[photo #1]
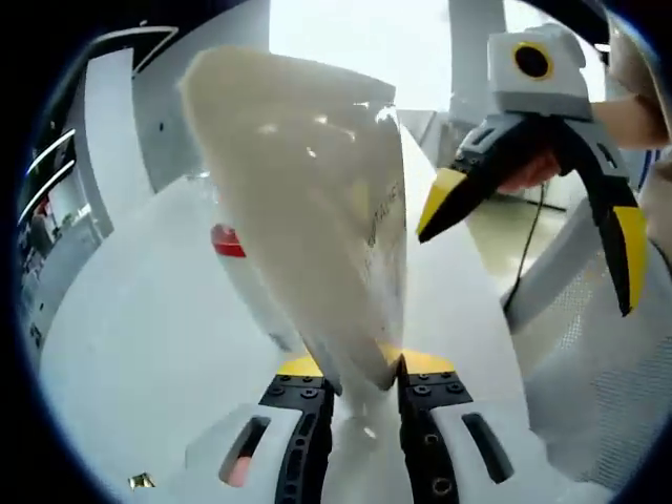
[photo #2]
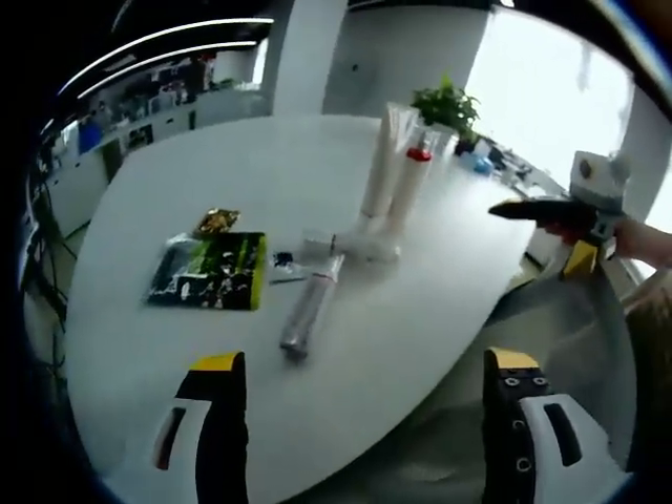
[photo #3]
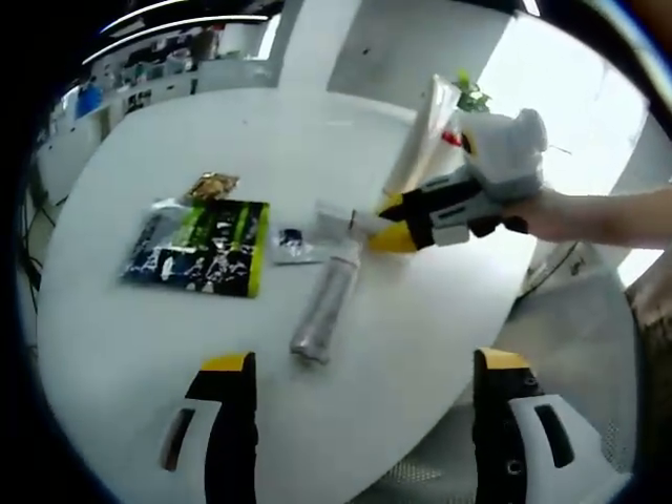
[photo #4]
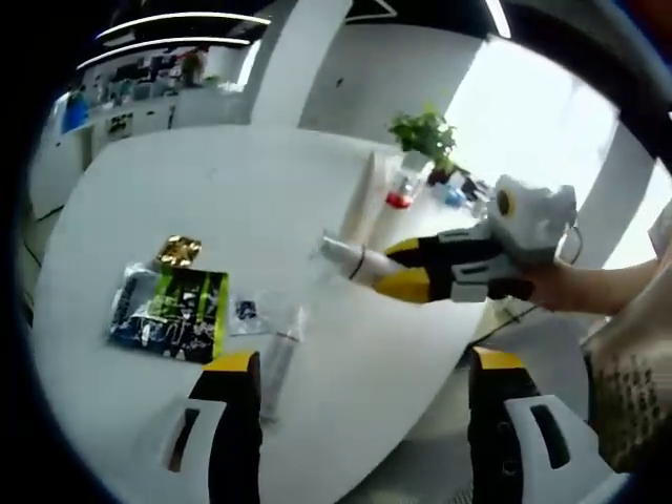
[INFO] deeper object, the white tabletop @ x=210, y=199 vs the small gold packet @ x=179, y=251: white tabletop
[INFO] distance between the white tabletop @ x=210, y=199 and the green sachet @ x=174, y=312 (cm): 24.4
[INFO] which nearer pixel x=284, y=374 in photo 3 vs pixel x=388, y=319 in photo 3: pixel x=284, y=374 in photo 3
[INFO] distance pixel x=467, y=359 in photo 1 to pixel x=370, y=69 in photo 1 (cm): 226.9
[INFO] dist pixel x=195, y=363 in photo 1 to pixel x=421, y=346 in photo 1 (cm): 22.7
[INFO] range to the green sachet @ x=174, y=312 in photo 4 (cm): 17.4
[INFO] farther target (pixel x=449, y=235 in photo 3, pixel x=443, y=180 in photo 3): pixel x=443, y=180 in photo 3
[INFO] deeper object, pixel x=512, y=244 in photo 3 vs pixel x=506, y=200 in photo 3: pixel x=512, y=244 in photo 3
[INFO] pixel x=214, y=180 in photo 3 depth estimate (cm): 23.5
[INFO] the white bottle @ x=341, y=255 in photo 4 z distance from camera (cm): 18.8
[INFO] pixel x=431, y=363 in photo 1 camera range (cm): 9.3
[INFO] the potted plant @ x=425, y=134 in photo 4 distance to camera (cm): 86.2
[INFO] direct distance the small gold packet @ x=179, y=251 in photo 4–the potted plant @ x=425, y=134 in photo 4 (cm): 100.2
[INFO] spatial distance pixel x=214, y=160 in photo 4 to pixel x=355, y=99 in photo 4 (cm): 271.0
